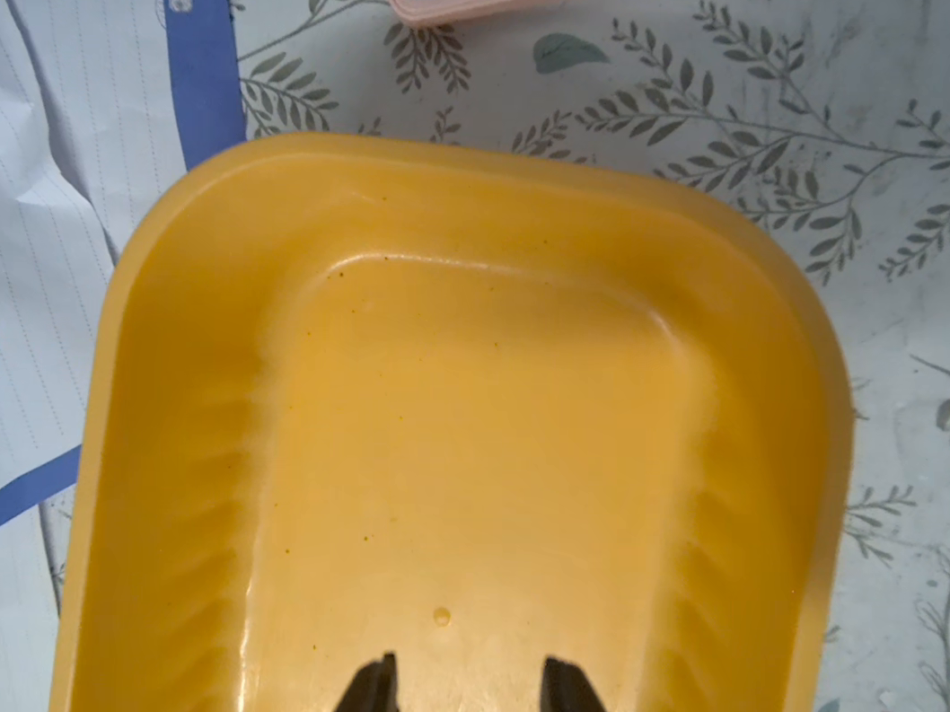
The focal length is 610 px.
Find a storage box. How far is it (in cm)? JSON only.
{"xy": [451, 420], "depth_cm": 18.8}
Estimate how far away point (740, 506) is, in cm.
15.5
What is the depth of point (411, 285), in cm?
19.0
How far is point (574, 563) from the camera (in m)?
0.185
